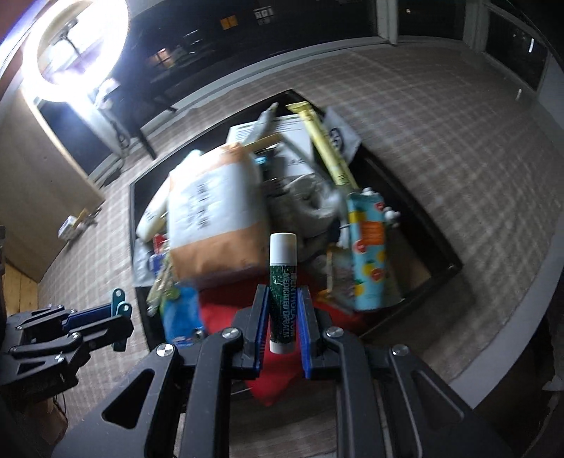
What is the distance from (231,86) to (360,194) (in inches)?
17.97

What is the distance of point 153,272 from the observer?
220 mm

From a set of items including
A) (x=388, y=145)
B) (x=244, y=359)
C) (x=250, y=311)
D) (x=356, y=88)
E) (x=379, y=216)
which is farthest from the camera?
(x=356, y=88)

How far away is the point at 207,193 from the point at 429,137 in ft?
1.146

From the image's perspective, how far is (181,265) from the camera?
16.2cm

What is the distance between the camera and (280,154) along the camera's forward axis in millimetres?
233

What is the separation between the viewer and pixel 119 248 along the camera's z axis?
0.308m

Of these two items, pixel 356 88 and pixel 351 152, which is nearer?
pixel 351 152

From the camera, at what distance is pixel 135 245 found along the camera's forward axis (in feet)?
0.796

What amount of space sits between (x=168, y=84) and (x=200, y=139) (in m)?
0.260

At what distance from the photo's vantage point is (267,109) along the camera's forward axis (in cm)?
30.6

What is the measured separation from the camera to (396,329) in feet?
0.612

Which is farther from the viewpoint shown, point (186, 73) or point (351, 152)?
point (186, 73)

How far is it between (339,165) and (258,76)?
414mm

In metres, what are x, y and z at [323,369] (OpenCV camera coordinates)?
(0.015, 0.046, 0.064)

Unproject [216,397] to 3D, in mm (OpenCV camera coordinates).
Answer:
(-18, 44, 46)

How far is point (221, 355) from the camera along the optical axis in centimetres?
6.4

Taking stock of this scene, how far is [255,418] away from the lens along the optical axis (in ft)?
0.571

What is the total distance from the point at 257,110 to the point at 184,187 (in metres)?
0.207

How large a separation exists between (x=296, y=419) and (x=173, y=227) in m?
0.226

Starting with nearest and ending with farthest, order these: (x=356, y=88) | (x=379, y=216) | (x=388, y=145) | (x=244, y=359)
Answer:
1. (x=244, y=359)
2. (x=379, y=216)
3. (x=388, y=145)
4. (x=356, y=88)

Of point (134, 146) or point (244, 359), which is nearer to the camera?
point (244, 359)

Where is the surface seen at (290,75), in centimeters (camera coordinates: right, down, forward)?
(2.2, -38.4, 41.1)
